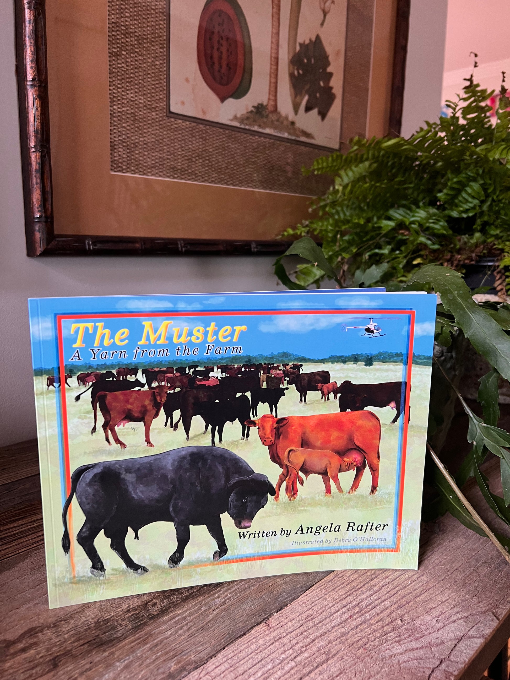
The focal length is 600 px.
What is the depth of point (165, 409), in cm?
40.7
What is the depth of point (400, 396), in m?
0.439
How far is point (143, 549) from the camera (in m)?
0.418
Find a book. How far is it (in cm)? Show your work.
Location: (229, 435)
Endpoints: (42, 462), (426, 408)
Apparent size = √((426 − 42)² + (462 − 408)²) = 388 px
True size ≈ 27.0 cm
Depth = focal length × true size / apparent size = 600 × 27.0 / 388 = 41.8 cm
